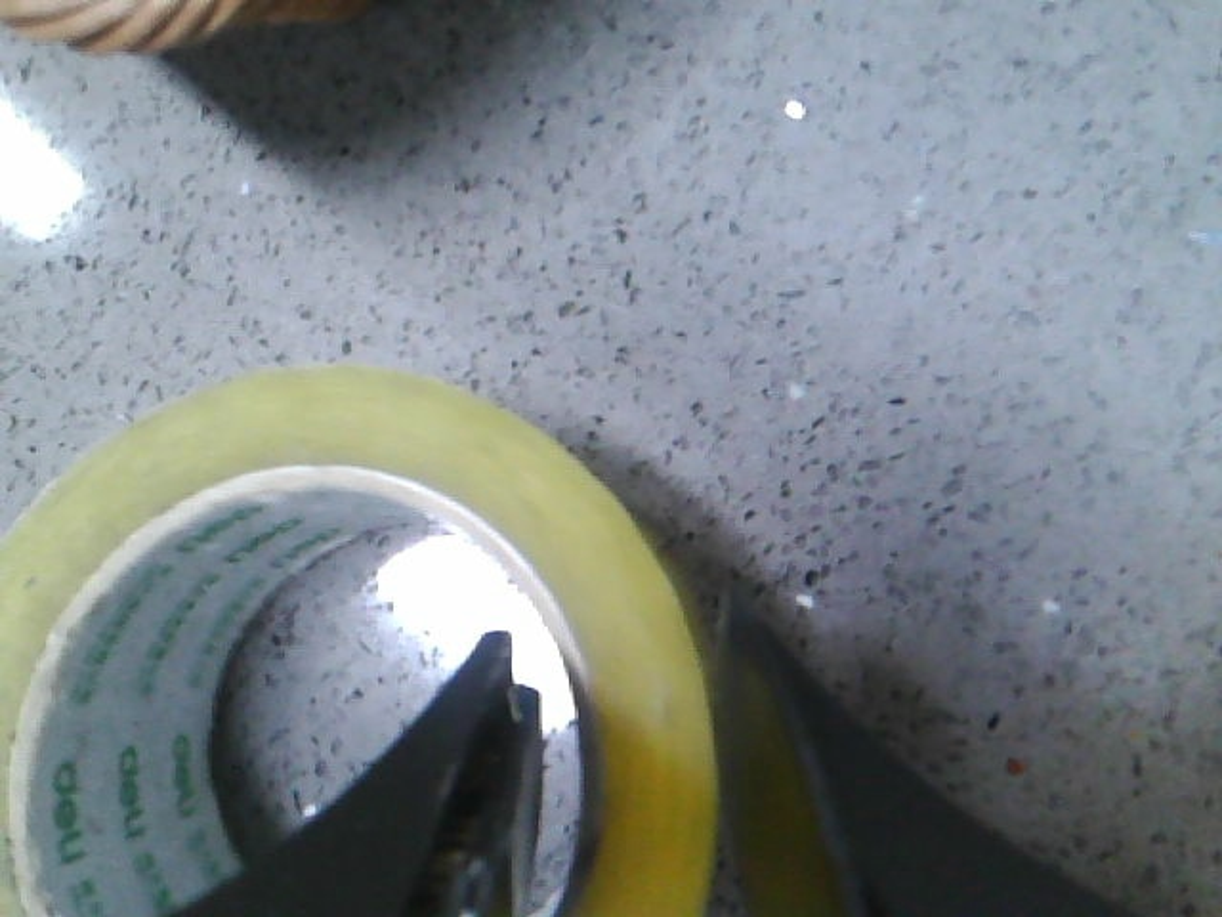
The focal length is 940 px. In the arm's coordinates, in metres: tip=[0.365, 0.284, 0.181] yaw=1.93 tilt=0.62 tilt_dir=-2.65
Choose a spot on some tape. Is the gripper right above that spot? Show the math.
Tape: pixel (138, 568)
Going straight down, the gripper lands at: (629, 694)
Gap right in the picture ≈ -0.069 m
Gap up in the picture ≈ 0.018 m
Picture right, in the arm's axes = (cos(yaw), sin(yaw)) = (cos(1.93), sin(1.93)) = (-0.352, 0.936)
Picture up, in the arm's axes = (-sin(yaw), cos(yaw)) = (-0.936, -0.352)
Move = gap right * picture right + gap up * picture up = -0.069 * (-0.352, 0.936) + 0.018 * (-0.936, -0.352) = (0.007, -0.071) m
Target = tip + move = (0.365, 0.284) + (0.007, -0.071) = (0.372, 0.213) m
Length of the move = sqrt(0.007^2 + (-0.071)^2) = 0.071 m
Lined up (within 0.02 m)? 0.071 >= 0.02, so no
